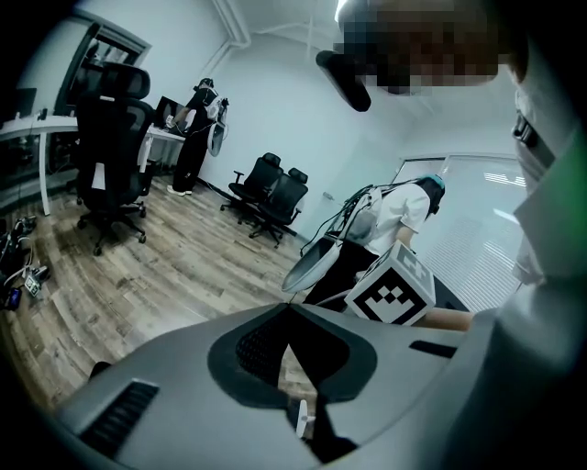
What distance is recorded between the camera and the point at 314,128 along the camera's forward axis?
6.589 feet

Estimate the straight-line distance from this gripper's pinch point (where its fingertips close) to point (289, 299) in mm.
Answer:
1368

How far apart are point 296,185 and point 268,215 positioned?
0.814 meters

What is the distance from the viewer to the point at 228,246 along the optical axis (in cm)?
149.2

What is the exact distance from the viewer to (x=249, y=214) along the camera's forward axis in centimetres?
249.2

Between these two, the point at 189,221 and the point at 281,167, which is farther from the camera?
the point at 281,167

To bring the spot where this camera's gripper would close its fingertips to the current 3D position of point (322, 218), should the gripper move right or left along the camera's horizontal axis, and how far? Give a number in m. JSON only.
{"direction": "right", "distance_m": 0.578}

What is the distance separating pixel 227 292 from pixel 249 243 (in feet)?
2.714

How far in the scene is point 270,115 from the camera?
193.7 cm

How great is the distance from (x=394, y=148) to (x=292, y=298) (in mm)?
3071

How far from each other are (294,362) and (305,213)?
223.5 centimetres

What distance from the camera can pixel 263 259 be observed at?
1.668 m

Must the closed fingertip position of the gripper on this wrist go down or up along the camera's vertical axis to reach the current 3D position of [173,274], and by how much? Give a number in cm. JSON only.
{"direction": "down", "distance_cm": 23.2}

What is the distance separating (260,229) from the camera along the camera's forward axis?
2071mm

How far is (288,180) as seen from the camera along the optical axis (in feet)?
7.385

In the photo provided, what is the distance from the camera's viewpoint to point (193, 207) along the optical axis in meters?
1.683

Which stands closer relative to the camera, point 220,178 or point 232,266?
point 232,266

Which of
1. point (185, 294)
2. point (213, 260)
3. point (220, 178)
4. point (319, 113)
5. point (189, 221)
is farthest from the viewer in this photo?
point (220, 178)

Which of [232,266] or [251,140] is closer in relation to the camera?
[232,266]

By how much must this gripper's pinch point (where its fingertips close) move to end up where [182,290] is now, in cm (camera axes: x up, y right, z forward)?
(-33.0, -77.5, 67.8)

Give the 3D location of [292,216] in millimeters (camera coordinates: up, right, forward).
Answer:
(346, 13, 2400)

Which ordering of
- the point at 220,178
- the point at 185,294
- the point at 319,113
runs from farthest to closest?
the point at 220,178
the point at 319,113
the point at 185,294

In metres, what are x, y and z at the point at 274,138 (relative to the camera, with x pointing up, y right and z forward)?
(1.694, -0.288, 2.099)

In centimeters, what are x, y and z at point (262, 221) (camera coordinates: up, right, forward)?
(25.9, -52.0, 247.8)

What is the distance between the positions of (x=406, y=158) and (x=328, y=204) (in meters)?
1.642

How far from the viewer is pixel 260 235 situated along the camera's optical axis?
210.2 cm

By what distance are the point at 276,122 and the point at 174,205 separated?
206.7cm
